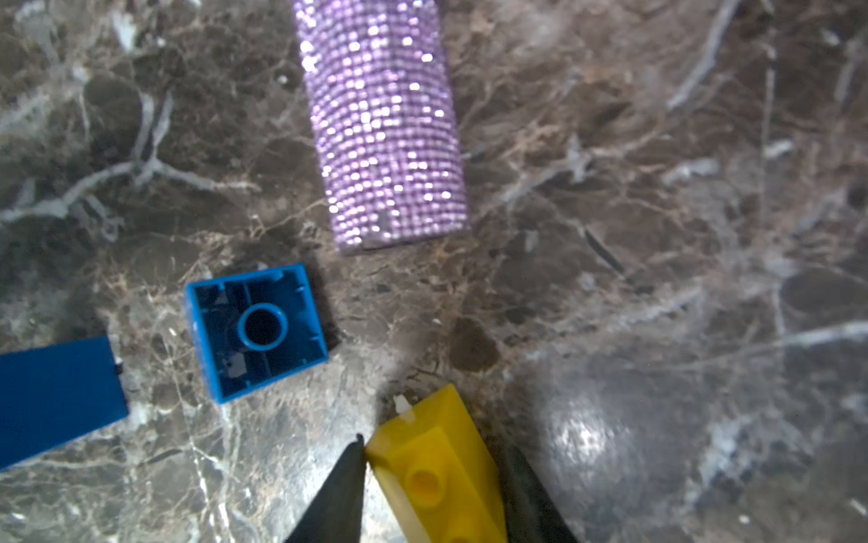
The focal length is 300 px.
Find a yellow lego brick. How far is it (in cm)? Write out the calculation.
Location: (432, 462)
Endpoints: (390, 506), (491, 457)
Size in pixels = sqrt((491 - 390)^2 + (506 - 457)^2) = 112 px
Real size ≈ 3.3 cm
Distance from the camera = focal length * real size / size in pixels = 300 * 3.3 / 112 = 8.8 cm
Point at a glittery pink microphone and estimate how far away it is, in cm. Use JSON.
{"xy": [372, 51], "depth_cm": 6.5}
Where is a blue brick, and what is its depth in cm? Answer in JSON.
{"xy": [254, 321], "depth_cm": 9.5}
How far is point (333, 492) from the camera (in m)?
0.069
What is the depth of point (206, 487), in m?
0.118
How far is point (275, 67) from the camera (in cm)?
10.8
